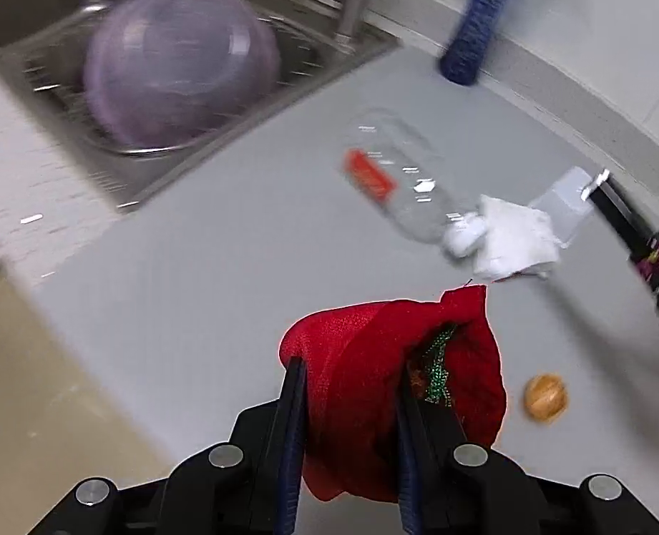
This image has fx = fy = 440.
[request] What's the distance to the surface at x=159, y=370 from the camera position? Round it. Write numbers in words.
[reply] twenty-four centimetres
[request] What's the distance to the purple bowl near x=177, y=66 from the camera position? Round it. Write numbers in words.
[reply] thirty-six centimetres
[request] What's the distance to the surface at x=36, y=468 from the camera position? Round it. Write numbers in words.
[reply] eighty-four centimetres
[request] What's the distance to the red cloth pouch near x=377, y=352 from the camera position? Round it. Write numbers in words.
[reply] eleven centimetres
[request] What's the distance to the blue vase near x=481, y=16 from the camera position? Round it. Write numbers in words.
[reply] forty centimetres
